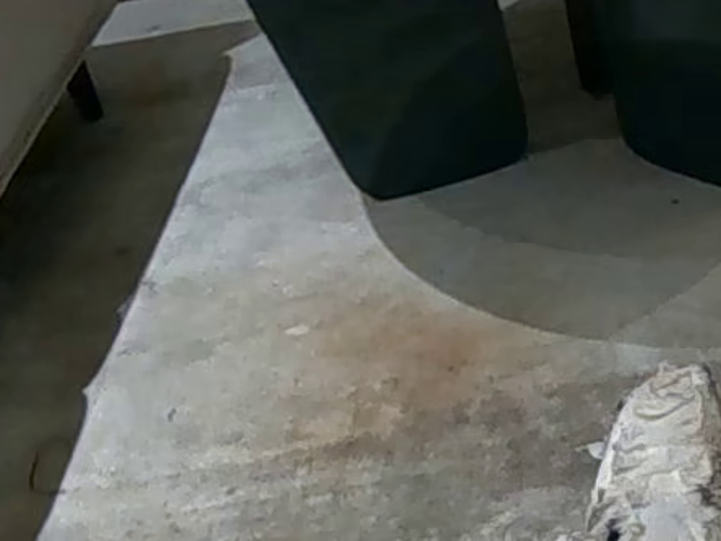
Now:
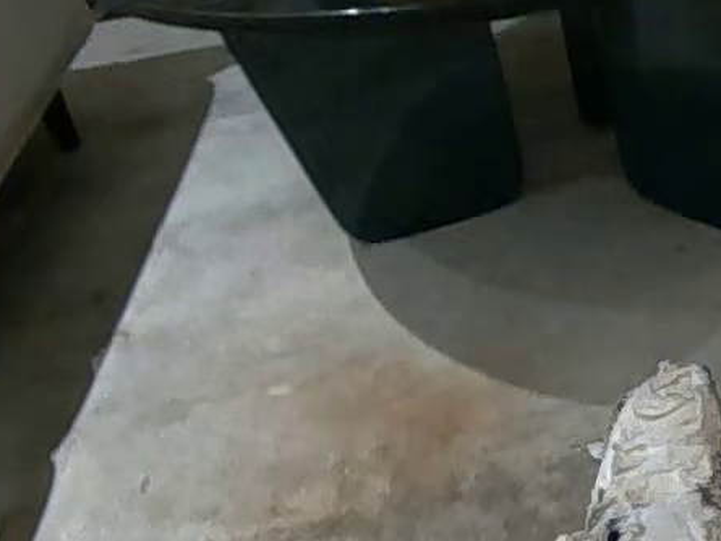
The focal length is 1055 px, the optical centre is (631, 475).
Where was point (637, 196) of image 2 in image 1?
[633, 156]
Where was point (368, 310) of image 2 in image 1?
[380, 259]
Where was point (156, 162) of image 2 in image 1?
[177, 130]
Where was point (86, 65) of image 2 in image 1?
[108, 42]
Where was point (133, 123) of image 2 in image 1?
[154, 95]
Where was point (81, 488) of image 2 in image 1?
[112, 418]
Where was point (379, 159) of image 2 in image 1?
[391, 118]
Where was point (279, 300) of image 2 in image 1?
[296, 251]
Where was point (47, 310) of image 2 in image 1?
[77, 262]
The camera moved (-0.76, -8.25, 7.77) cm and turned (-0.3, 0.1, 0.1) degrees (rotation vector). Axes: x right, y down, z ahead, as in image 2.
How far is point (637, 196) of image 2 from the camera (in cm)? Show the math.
In image 1: (633, 156)
Lens distortion: small
Without the rotation = (633, 156) rotated by (0.3, -0.1, -0.1) degrees = (631, 150)
Parallax in y = 150 - 196 = -46 px
Pixels from centre = 150 - 475 = -325 px
Depth = (focal length * move down - pixels from centre * move ahead) / parallax = (1055 * (-8.25) - (-325) * 7.77) / (-46) = (-8703.75 - (-2525.25)) / (-46) = -6178.5 / (-46) = 134.3 cm
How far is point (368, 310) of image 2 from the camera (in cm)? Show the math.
In image 1: (380, 259)
Lens distortion: small
Without the rotation = (380, 259) rotated by (0.3, -0.1, -0.1) degrees = (377, 254)
Parallax in y = 254 - 310 = -56 px
Pixels from centre = 254 - 475 = -221 px
Depth = (focal length * move down - pixels from centre * move ahead) / parallax = (1055 * (-8.25) - (-221) * 7.77) / (-56) = (-8703.75 - (-1717.17)) / (-56) = -6986.58 / (-56) = 124.8 cm
